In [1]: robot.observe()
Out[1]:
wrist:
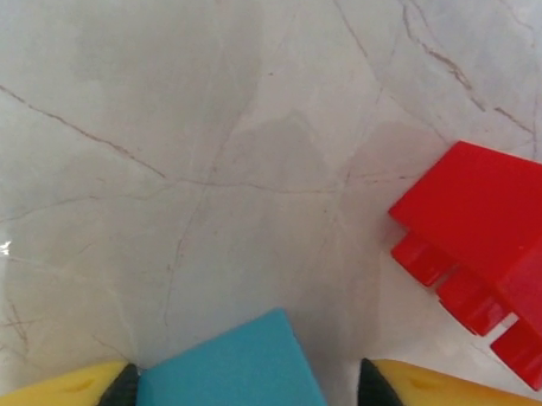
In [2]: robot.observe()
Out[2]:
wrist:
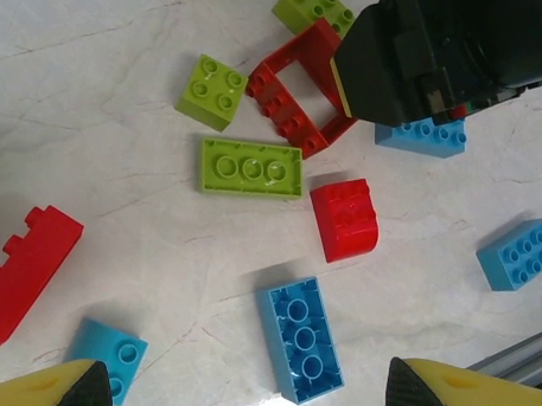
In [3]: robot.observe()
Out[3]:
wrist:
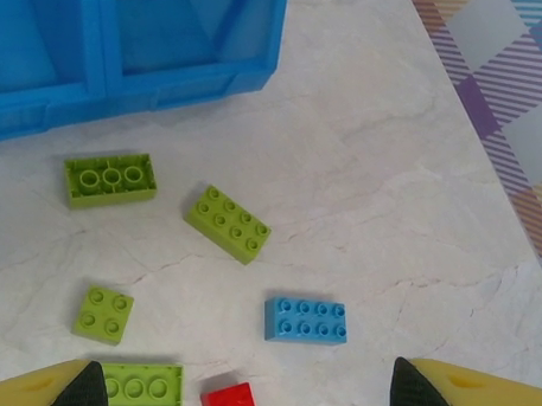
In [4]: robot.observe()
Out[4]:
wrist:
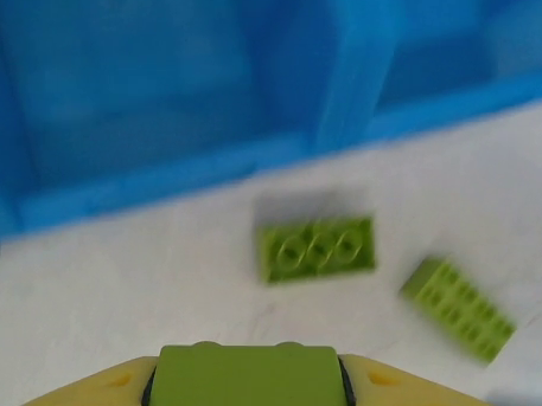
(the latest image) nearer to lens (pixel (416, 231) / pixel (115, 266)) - pixel (115, 266)
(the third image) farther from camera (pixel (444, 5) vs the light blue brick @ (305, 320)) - pixel (444, 5)
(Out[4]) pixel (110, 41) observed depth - 24 cm
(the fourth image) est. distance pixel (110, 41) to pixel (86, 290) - 13 cm
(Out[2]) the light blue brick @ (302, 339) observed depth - 27 cm
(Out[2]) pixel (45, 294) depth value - 23 cm
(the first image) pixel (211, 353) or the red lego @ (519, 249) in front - the red lego @ (519, 249)
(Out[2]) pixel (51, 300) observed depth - 23 cm
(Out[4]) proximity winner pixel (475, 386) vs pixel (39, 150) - pixel (39, 150)
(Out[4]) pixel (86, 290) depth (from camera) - 24 cm
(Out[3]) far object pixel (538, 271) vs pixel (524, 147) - pixel (524, 147)
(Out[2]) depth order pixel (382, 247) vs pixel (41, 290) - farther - pixel (382, 247)
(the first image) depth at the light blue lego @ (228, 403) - 7 cm
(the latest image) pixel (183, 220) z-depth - 25 cm
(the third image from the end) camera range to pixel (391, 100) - 23 cm
